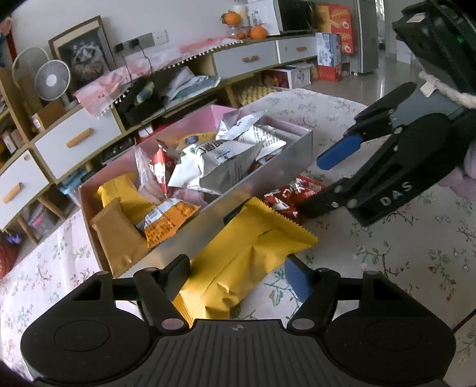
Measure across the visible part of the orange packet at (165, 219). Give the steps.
Actual size ≈ 4.3 cm
Edge pixels: (145, 237), (187, 202)
Size in pixels = √((187 - 145)² + (237 - 202)²) = 55 px
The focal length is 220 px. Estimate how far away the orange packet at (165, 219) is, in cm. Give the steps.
Depth = focal length · actual size / size in pixels = 220 · 4.3 / 55 = 17.2 cm
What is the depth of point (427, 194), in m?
0.187
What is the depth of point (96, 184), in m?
0.264
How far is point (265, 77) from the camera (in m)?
1.414
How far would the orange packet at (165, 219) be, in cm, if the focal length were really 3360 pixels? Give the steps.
Depth = focal length · actual size / size in pixels = 3360 · 4.3 / 55 = 262.7 cm
